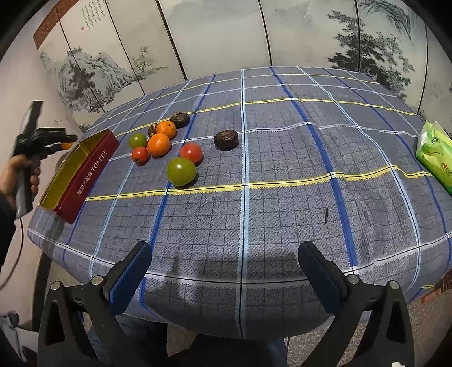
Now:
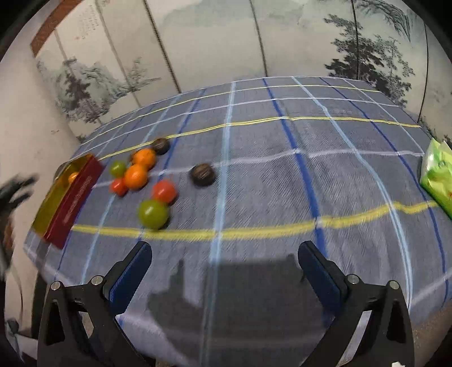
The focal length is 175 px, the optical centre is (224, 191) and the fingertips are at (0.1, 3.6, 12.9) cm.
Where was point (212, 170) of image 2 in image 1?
[236, 135]
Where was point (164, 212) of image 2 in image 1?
[193, 170]
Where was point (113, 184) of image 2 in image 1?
[133, 153]
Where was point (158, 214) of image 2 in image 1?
[189, 169]
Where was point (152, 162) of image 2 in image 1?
[174, 133]
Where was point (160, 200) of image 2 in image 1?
[188, 159]
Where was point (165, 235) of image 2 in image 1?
[194, 190]
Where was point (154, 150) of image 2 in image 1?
[174, 123]
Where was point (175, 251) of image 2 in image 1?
[204, 204]
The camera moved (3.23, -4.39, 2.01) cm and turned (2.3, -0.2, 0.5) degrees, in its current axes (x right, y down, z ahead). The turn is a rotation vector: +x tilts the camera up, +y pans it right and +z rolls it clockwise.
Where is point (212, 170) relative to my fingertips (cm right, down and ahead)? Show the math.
Match in image 1: (236, 135)
Lens distortion: too large to triangulate
Depth by eye ~ 22.4 cm
Right of the camera = (x - centre x) * depth / focal length = (212 - 224) * 22.4 / 175 = -1.5 cm
Down from the camera = (y - centre y) * depth / focal length = (170 - 191) * 22.4 / 175 = -2.7 cm
From the fingertips = (right, down, depth) - fingertips = (-1.5, -2.7, 22.4) - (0.1, 3.6, 12.9) = (-1.6, -6.3, 9.5) cm
Between the fingers? no
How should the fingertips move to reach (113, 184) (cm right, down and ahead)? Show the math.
Match in image 1: (133, 153)
Lens distortion: too large to triangulate
Depth by eye ~ 25.2 cm
Right of the camera ~ -18.9 cm
Down from the camera ~ -1.3 cm
From the fingertips = (right, down, depth) - fingertips = (-18.9, -1.3, 25.2) - (0.1, 3.6, 12.9) = (-19.0, -4.9, 12.3) cm
Between the fingers? no
